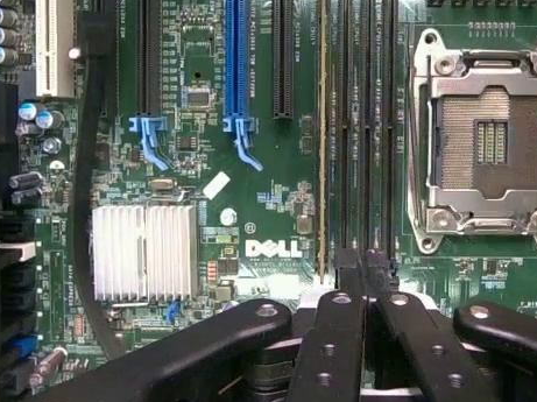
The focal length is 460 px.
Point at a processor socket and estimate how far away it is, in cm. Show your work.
Location: (490, 121)
Edges: (490, 234), (492, 51)
Size in pixels = sqrt((492 - 490)^2 + (234 - 51)^2) = 183 px
Real size: about 8.4 cm
Depth = focal length * real size / size in pixels = 460 * 8.4 / 183 = 21.1 cm
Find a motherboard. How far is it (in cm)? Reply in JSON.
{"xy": [341, 30], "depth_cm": 21.1}
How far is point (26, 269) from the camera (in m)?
0.212
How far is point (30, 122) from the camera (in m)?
0.208
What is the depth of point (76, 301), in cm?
21.7
